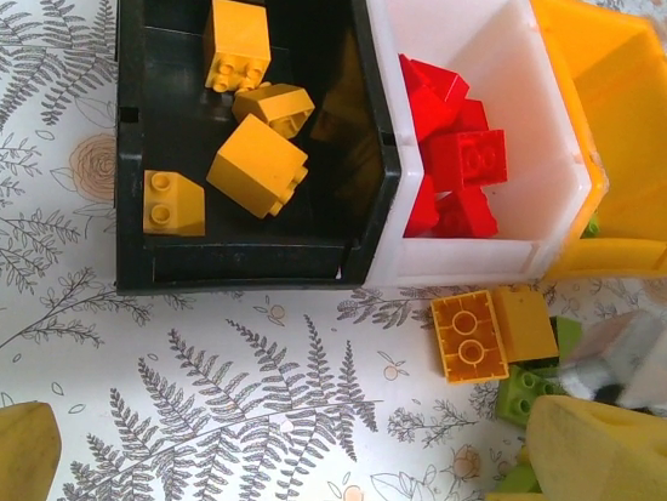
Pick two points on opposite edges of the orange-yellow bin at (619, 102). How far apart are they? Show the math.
True size ≈ 18.1 cm
Edge pixels: (595, 6), (613, 274)
Size in pixels = sqrt((613 - 595)^2 + (274 - 6)^2) = 269 px
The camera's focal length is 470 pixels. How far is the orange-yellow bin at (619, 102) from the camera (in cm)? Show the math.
Distance = focal length * true size / size in pixels = 470 * 18.1 / 269 = 31.6 cm
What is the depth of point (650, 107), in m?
0.33
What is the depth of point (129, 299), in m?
0.23
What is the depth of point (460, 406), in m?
0.27
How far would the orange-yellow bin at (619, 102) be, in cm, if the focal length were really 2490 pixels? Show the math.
Distance = focal length * true size / size in pixels = 2490 * 18.1 / 269 = 167.5 cm
